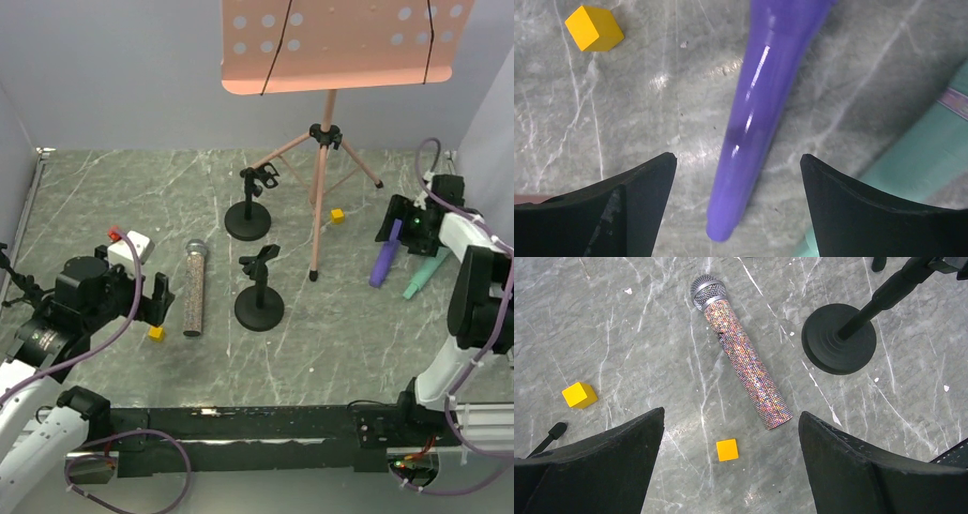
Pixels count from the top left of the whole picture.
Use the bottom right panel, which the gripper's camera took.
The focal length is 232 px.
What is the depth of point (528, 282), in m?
0.350
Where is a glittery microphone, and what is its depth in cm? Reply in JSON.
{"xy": [744, 362], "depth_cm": 30.0}
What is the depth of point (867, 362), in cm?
33.5
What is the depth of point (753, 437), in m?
0.319
